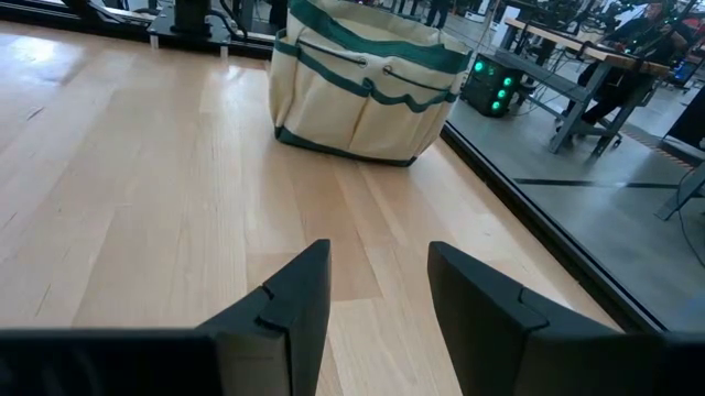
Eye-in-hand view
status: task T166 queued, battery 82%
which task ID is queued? T166
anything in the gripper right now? No, the jaws are open and not holding anything.
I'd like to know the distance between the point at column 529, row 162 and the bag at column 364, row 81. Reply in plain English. It's about 2740 millimetres.
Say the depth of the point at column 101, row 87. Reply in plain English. Roughly 425 millimetres.
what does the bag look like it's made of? Canvas or similar fabric
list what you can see A cream and green bag on a wooden surface, the black gripper jaws, a dark box with green lights, and workbenches with people in the background.
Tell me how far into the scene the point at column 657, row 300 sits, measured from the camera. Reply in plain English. The depth is 1661 millimetres.
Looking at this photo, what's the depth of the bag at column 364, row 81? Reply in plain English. About 332 millimetres.
